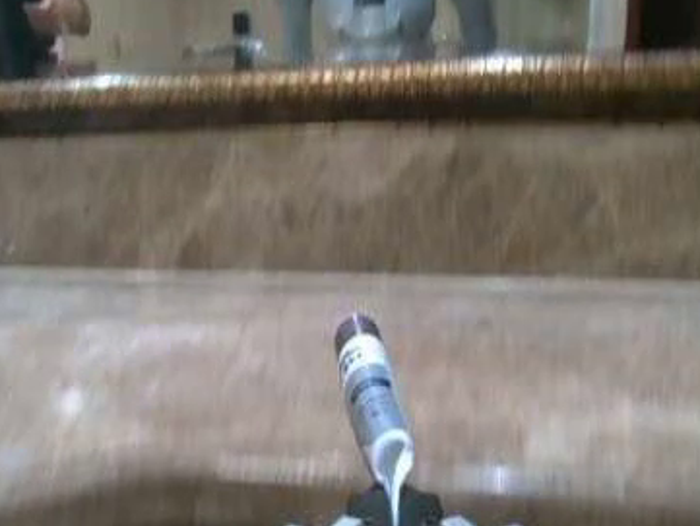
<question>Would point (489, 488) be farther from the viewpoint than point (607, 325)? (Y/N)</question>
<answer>N</answer>
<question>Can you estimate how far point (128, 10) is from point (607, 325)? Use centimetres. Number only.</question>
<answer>260.5</answer>
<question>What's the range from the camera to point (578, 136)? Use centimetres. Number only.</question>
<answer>66.6</answer>
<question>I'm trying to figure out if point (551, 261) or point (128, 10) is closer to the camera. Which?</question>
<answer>point (551, 261)</answer>
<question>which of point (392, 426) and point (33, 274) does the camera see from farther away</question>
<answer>point (33, 274)</answer>
